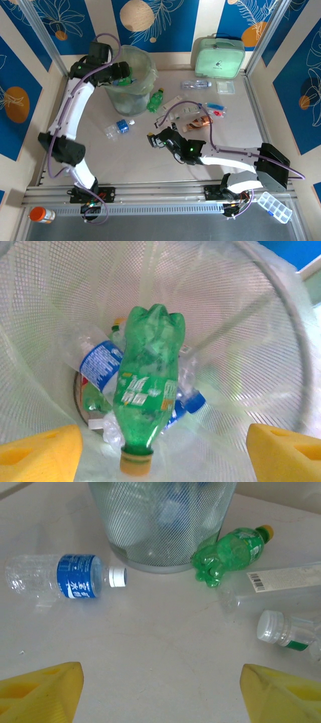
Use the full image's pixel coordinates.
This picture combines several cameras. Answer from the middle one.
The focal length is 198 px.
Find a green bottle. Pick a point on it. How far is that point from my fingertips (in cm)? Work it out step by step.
Where the fingertips would meet: pixel (164, 434), depth ≈ 9.4 cm
Green bottle: pixel (148, 386), depth ≈ 15.2 cm
Forward = object depth − fingertip depth = 15.2 − 9.4 = 5.8 cm
Right of the fingertips ≈ -1.1 cm
Down from the fingertips ≈ -1.5 cm
Distance = √(forward² + right² + down²) = √(5.8² + (-1.1)² + (-1.5)²) = 6.1 cm
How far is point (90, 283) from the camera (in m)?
0.225
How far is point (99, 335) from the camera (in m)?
0.259
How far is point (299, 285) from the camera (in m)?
0.184
